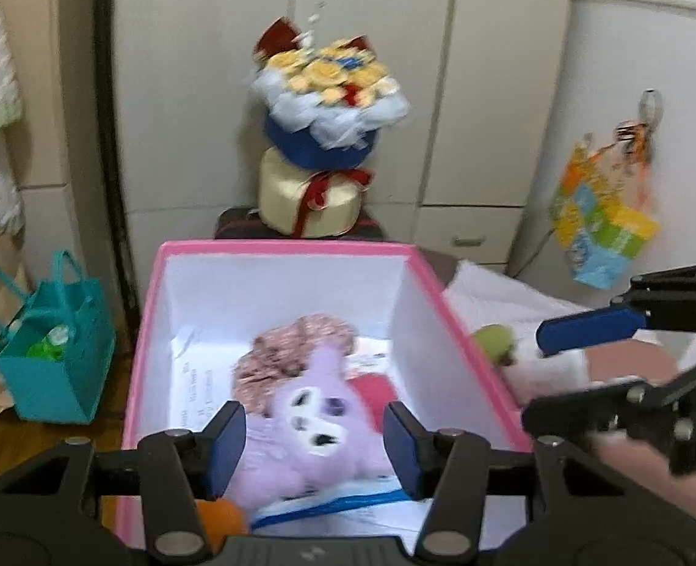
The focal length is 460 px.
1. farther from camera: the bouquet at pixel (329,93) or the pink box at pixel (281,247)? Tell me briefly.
Looks like the bouquet.
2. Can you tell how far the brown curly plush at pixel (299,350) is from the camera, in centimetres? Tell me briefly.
Maybe 33.3 cm.
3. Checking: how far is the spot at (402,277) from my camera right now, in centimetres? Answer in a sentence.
The camera is 38.9 cm from the spot at (402,277).
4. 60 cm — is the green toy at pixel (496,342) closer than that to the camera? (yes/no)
yes
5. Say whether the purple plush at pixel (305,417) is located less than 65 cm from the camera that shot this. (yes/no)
yes
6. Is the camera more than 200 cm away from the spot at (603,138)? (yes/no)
no
